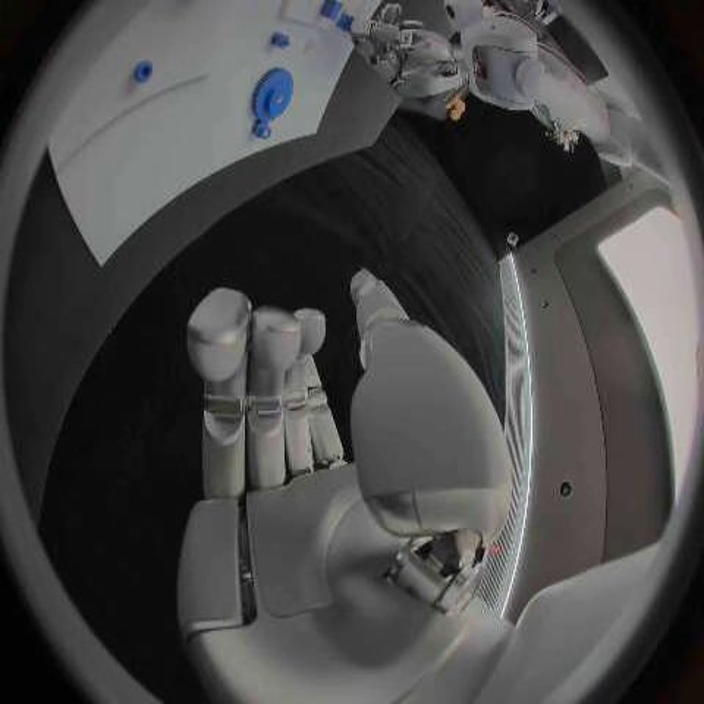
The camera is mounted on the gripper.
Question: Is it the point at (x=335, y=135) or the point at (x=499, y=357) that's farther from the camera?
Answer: The point at (x=499, y=357)

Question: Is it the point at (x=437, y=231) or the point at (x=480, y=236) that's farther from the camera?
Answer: The point at (x=480, y=236)

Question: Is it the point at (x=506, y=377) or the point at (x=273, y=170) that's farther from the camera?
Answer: The point at (x=506, y=377)

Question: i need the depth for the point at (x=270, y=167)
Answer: 0.26 meters

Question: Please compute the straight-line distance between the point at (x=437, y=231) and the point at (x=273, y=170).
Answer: 1.48 meters

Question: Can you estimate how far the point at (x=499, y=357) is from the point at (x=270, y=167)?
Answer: 2.21 meters

